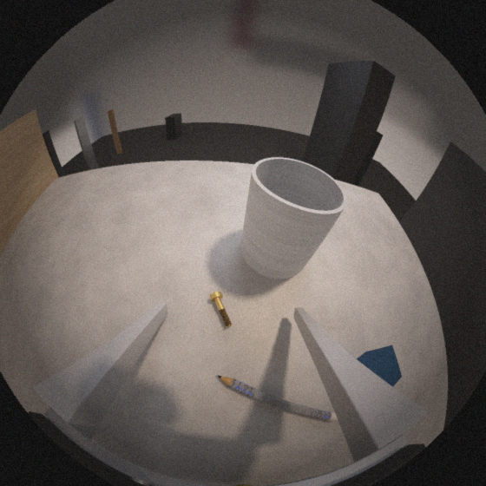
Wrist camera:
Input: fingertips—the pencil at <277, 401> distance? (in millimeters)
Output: About 85 millimeters
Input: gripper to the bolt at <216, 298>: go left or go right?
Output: Left
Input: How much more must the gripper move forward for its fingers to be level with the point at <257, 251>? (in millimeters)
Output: About 23 millimeters
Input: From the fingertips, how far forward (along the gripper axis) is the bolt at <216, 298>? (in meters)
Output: About 0.009 meters
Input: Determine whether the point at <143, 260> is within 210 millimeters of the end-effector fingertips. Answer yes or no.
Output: Yes
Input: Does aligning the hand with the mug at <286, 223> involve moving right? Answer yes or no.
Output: Yes
